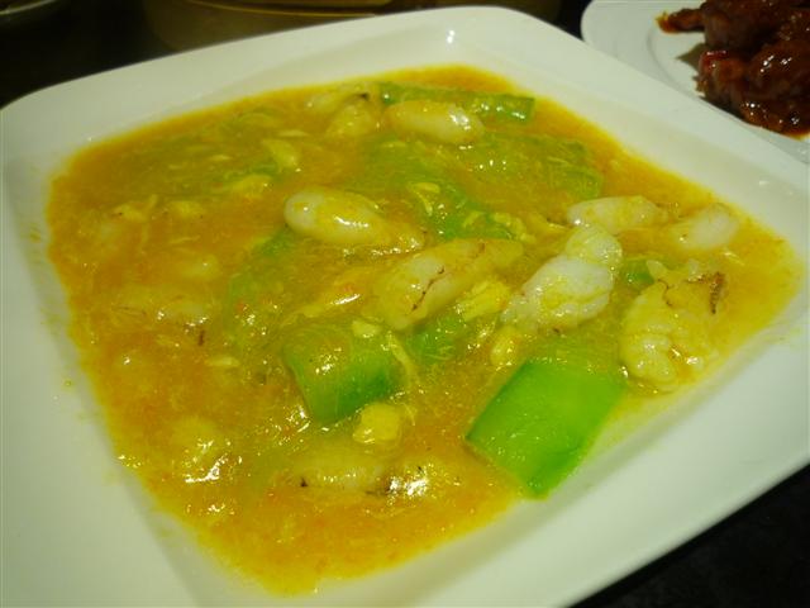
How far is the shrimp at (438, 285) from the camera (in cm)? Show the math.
Opposite edges: (382, 322), (514, 241)
True size ≈ 5.1 cm
Size in the image = √((514 − 382)² + (322 − 241)²) = 155 px
Focal length ≈ 580 px
Depth = focal length × true size ÷ size in the image = 580 × 5.1 ÷ 155 = 19.1 cm
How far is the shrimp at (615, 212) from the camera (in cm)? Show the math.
Opposite edges: (567, 219), (662, 211)
True size ≈ 3.7 cm
Size in the image = √((662 − 567)² + (219 − 211)²) = 95 px
Depth = focal length × true size ÷ size in the image = 580 × 3.7 ÷ 95 = 22.6 cm
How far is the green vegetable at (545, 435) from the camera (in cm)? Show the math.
Opposite edges: (613, 368), (516, 483)
True size ≈ 4.0 cm
Size in the image = √((613 − 516)² + (483 − 368)²) = 150 px
Depth = focal length × true size ÷ size in the image = 580 × 4.0 ÷ 150 = 15.5 cm
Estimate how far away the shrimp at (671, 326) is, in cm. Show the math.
Opposite edges: (654, 261), (654, 390)
True size ≈ 4.0 cm
Size in the image = 390 − 261 = 129 px
Depth = focal length × true size ÷ size in the image = 580 × 4.0 ÷ 129 = 18.0 cm
